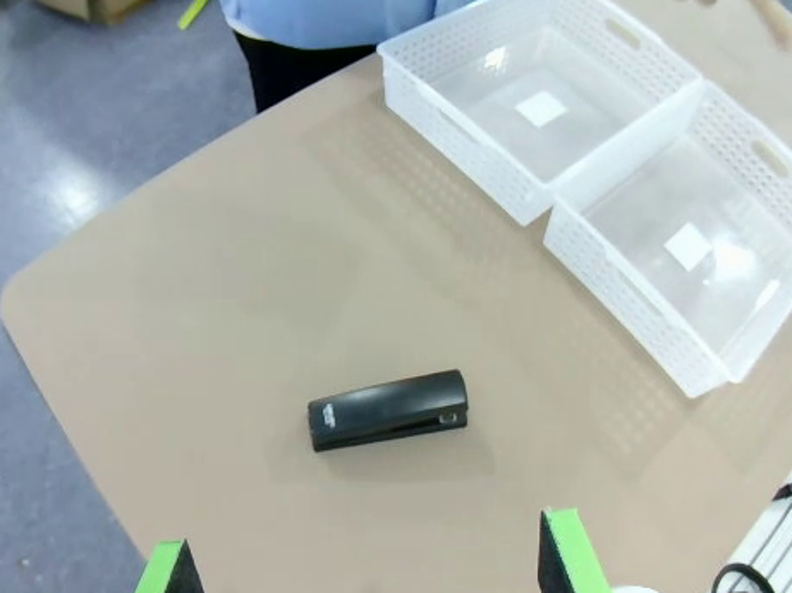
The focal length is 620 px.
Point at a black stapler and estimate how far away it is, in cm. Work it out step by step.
Pixel: (426, 404)
Endpoints: (310, 424), (466, 397)
Apparent size = sqrt((466 - 310)^2 + (424 - 397)^2) = 158 px
Real size: about 11.2 cm
Distance = focal length * real size / apparent size = 620 * 11.2 / 158 = 43.9 cm
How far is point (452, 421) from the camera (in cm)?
46.0
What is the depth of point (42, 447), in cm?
142.5
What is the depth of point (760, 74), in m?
0.637
